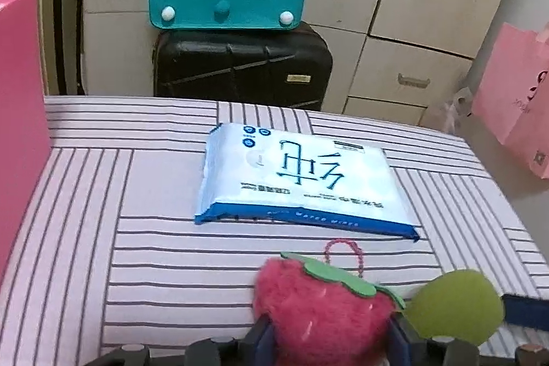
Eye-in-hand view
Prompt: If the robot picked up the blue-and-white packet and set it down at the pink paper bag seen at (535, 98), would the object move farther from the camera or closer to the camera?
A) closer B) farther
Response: B

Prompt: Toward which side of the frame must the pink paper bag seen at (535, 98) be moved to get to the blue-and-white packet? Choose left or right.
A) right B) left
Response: B

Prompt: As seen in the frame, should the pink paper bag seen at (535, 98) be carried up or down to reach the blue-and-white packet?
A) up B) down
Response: B

